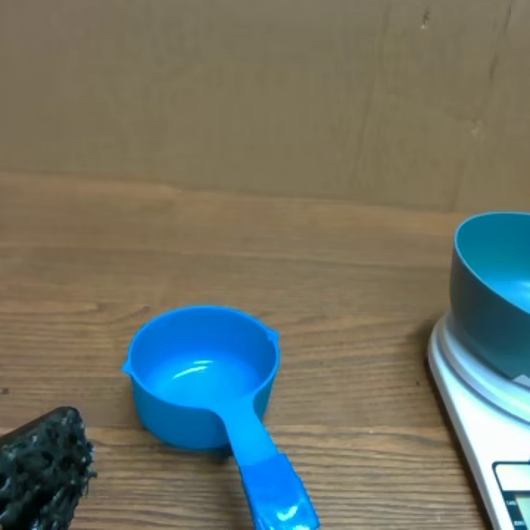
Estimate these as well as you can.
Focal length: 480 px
what sideways move puts the gripper in line with the scale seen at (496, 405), in centimeters? Count left as positive.
-11.3
does the gripper need to shift left to line up with the blue scoop seen at (202, 359)
Write 1 for yes and 0 for no.
1
Along the gripper's forward direction, how far do the fingertips have left to the blue scoop seen at (202, 359), in centimeters?
19.2
Please report the distance between the lens and the scale. I need it in centimeters.
31.1
